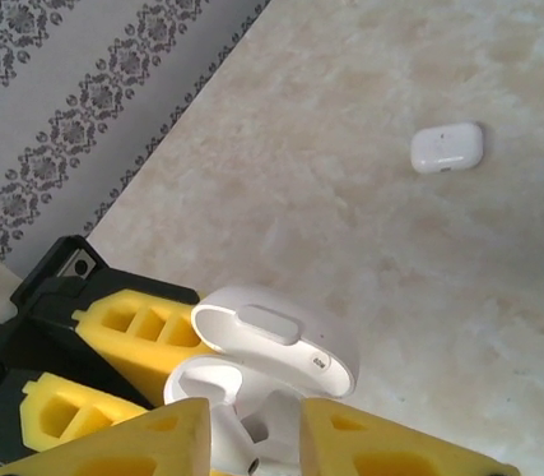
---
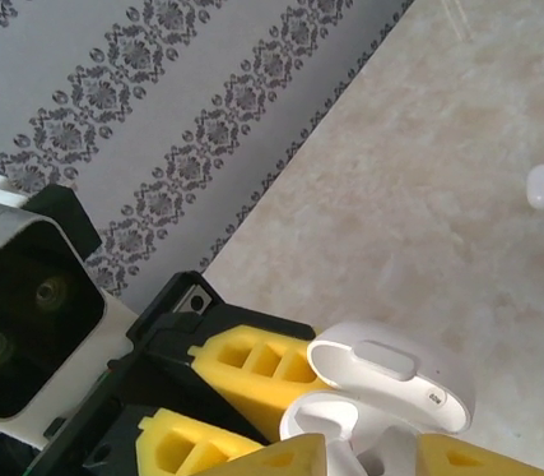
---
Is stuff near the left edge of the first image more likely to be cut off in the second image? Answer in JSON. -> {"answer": "no"}
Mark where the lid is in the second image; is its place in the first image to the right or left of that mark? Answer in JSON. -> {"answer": "left"}
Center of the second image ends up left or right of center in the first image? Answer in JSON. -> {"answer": "left"}
